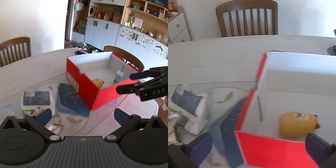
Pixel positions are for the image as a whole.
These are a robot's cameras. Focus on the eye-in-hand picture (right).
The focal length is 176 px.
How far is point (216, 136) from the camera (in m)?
0.353
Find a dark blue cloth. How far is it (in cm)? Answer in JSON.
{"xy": [228, 129], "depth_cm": 36.5}
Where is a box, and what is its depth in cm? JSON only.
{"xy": [282, 152], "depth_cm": 23.4}
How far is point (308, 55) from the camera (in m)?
0.354
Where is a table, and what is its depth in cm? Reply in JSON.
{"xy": [193, 55], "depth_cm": 62.3}
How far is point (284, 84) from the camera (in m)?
0.417
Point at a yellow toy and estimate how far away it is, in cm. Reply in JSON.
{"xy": [296, 124], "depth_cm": 30.4}
